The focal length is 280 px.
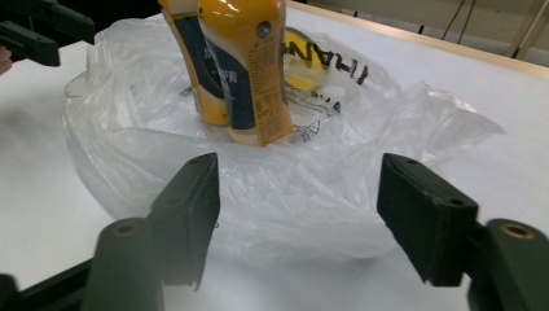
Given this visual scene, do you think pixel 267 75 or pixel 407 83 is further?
pixel 407 83

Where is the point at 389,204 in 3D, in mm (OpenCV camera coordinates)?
(39, 16, 94)

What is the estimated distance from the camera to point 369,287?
0.169 meters

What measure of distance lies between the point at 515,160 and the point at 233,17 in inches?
9.75

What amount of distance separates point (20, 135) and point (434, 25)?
5.481ft

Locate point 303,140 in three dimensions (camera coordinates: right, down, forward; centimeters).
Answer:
(2.6, -1.3, 25.0)

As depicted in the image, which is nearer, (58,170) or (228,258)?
(228,258)

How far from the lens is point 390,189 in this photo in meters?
0.093

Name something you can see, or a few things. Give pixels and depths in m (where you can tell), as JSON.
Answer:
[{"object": "bag", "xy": [272, 188]}, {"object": "bottles", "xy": [246, 71], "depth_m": 0.193}]

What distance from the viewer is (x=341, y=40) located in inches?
15.53

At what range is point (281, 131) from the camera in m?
0.242

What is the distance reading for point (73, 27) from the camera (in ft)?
0.913

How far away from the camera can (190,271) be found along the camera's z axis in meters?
0.071

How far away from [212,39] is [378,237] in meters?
0.168

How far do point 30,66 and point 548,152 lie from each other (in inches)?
25.20

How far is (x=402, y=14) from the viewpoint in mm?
1473

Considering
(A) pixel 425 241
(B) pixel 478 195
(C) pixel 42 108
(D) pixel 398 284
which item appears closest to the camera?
(A) pixel 425 241

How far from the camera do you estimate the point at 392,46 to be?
1.232 ft
